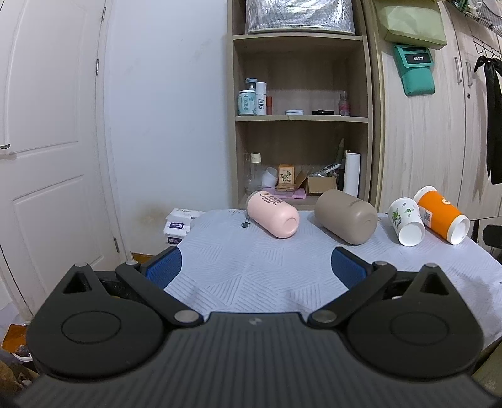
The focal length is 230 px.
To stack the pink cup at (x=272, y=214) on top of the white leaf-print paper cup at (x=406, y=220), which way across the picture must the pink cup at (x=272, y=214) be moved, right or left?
Right.

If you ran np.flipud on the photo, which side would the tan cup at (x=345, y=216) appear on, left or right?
Right.

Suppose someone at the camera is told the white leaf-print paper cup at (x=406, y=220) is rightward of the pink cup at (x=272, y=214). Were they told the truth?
Yes.

